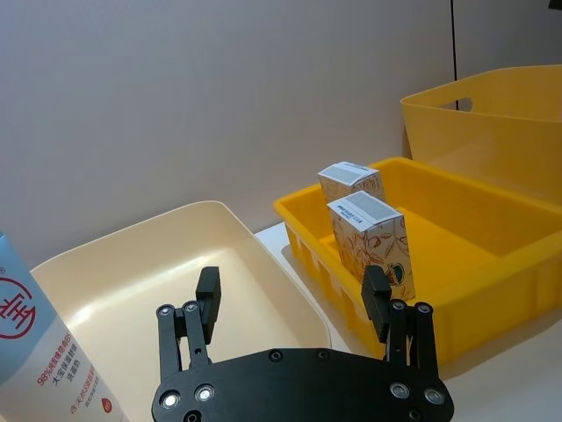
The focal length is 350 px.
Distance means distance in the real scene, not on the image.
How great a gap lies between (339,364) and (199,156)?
378mm

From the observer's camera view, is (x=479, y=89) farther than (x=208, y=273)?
Yes

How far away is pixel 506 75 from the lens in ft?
1.788

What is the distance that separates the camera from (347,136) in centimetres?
52.7

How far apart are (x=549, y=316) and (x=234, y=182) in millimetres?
371

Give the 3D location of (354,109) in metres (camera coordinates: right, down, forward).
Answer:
(0.111, -0.155, 0.516)

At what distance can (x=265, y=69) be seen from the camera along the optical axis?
449mm

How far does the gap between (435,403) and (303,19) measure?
459mm

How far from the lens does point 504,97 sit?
0.555 m

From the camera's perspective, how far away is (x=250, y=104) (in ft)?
1.501

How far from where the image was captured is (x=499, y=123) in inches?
13.77

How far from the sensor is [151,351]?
0.341m

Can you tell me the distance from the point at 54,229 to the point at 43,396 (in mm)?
280

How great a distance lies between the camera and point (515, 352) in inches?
9.64

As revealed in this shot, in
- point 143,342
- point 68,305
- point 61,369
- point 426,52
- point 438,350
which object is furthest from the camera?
point 426,52

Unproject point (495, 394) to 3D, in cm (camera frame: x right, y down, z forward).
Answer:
(14.1, 11.8, 22.3)

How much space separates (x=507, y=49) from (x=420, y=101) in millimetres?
204

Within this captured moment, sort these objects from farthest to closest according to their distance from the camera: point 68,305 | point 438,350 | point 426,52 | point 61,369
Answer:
1. point 426,52
2. point 68,305
3. point 438,350
4. point 61,369

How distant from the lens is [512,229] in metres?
0.300

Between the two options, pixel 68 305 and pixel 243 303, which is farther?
pixel 68 305

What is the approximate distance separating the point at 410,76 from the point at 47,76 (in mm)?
486

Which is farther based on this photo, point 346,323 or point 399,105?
point 399,105

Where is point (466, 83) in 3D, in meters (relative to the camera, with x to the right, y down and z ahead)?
(0.301, -0.209, 0.552)
